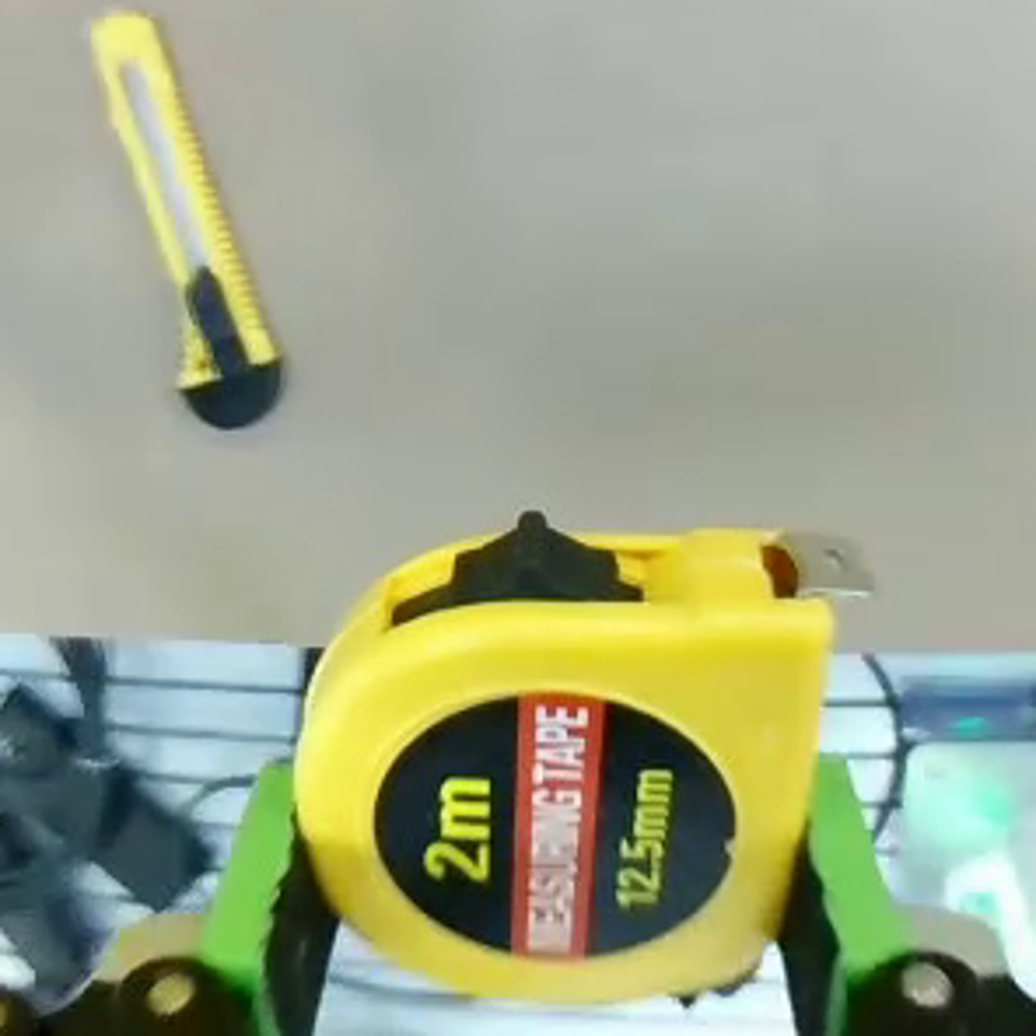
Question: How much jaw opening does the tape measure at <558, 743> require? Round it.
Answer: 0.05 m

